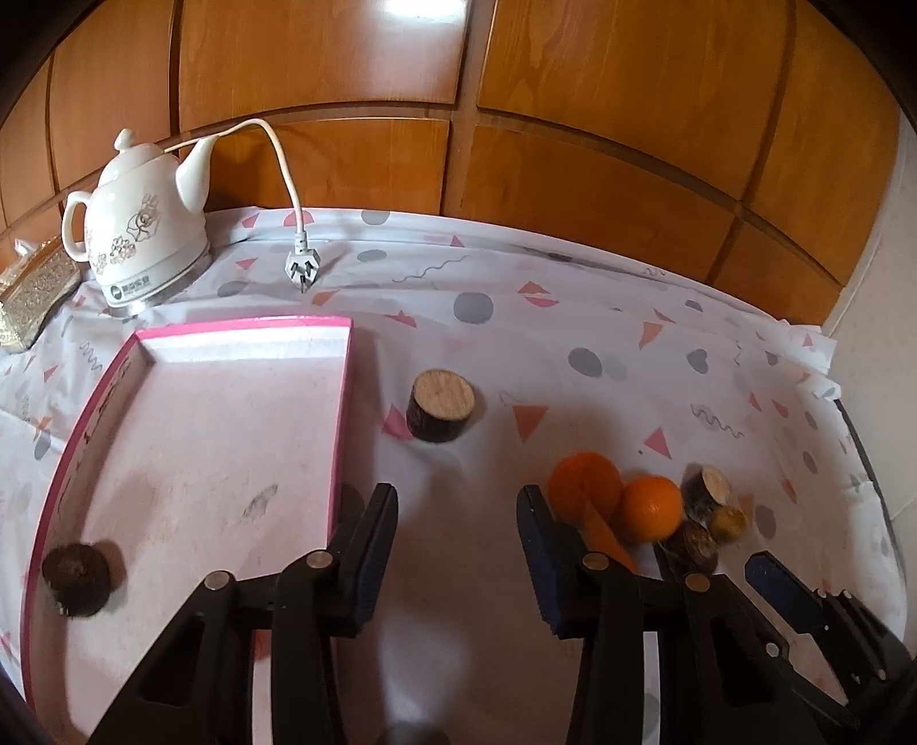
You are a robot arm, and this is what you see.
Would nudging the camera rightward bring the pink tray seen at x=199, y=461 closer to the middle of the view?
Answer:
no
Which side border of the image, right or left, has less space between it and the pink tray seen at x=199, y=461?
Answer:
left
